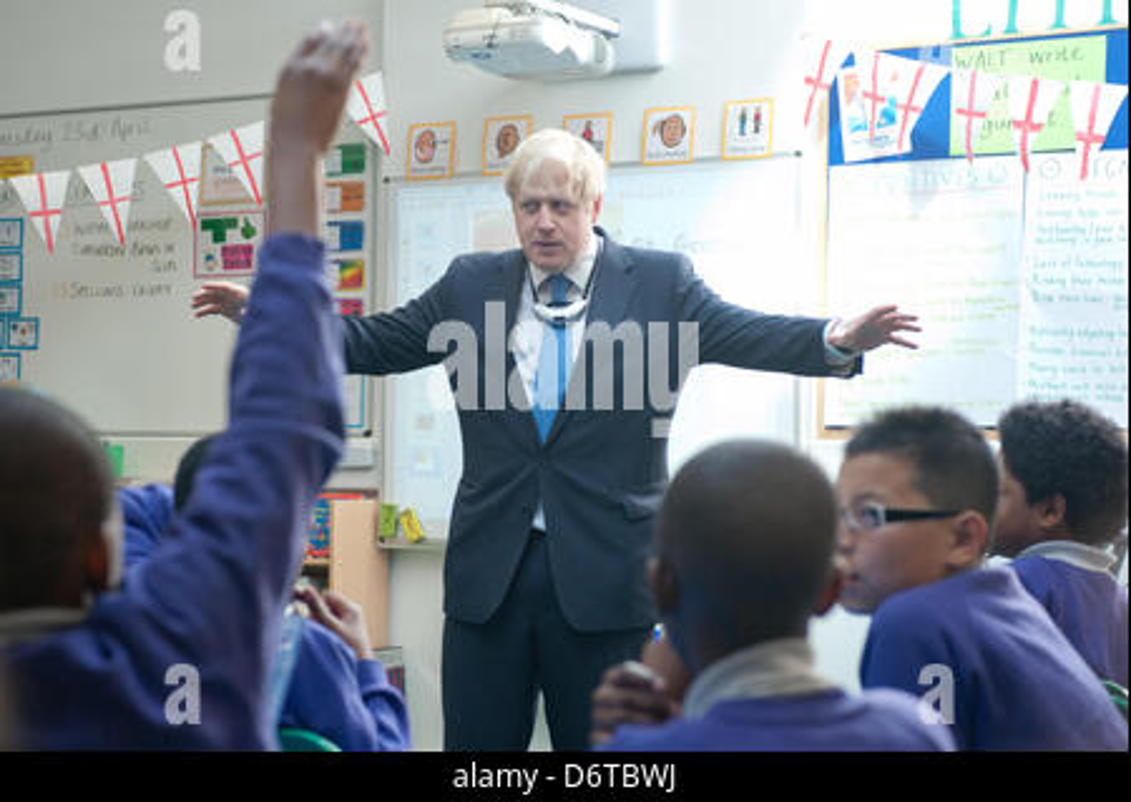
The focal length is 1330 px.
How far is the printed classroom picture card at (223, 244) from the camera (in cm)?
450.4
